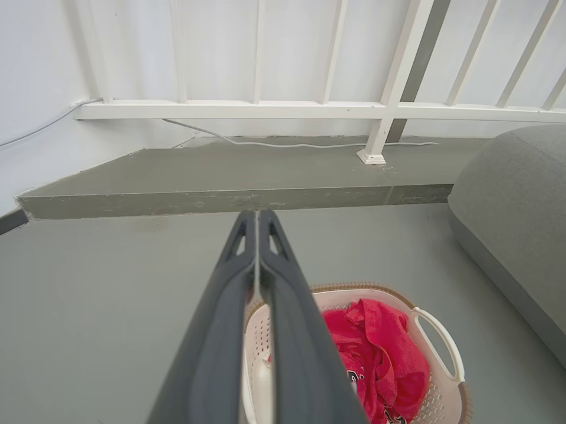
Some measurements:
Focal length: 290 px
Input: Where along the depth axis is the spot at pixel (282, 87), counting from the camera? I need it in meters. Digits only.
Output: 0.999
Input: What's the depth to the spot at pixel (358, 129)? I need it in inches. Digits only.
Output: 45.9
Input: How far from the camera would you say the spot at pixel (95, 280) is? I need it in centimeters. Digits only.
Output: 58.4
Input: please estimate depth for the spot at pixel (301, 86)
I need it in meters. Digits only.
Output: 1.012
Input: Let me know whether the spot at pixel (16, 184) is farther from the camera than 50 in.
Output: No.
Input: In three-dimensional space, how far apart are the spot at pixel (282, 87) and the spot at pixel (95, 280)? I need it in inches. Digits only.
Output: 32.5
